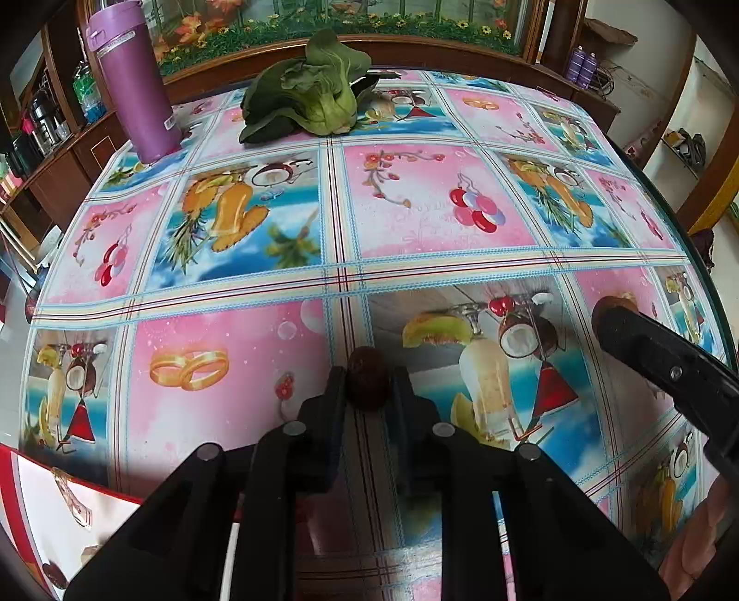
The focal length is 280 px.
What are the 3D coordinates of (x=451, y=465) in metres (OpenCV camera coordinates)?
(0.022, 0.042, 0.063)

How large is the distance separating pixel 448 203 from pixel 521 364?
0.384 feet

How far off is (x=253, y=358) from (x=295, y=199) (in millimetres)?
113

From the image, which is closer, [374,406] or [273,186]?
[374,406]

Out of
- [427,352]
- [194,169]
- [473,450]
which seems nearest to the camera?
[473,450]

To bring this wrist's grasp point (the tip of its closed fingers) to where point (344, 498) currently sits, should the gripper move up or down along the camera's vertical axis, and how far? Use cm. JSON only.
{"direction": "down", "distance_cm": 4.8}

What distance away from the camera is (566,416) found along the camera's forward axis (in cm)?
11.5

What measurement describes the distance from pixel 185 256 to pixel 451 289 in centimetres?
16.7

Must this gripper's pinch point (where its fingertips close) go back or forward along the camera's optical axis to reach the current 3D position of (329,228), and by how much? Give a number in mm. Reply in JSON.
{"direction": "forward", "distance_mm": 38}

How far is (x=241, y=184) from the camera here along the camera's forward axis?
19.3cm

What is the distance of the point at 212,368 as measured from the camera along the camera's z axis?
0.126 m

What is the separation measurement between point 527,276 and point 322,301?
4.87 inches

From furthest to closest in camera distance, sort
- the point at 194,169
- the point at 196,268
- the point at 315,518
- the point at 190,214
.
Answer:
1. the point at 194,169
2. the point at 190,214
3. the point at 196,268
4. the point at 315,518

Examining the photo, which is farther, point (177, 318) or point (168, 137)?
point (168, 137)

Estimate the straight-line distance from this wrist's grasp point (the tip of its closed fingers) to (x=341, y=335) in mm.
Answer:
24

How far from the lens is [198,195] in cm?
18.9

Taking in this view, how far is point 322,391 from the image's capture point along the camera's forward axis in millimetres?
123

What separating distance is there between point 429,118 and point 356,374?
27.9 cm

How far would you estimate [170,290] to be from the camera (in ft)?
0.481

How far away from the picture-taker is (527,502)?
4.8cm

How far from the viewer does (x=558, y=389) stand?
12.3 centimetres

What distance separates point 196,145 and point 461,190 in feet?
0.898

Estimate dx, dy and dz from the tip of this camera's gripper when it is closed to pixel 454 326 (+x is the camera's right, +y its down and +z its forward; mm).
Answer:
(45, -24, 9)

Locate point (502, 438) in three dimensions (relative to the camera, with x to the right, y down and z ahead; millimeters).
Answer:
(64, 63, 113)

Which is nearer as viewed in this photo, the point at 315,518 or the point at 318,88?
the point at 315,518

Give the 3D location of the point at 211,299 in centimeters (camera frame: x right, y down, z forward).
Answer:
(-8.7, -0.3, 14.4)

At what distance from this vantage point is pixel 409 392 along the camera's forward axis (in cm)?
9.9
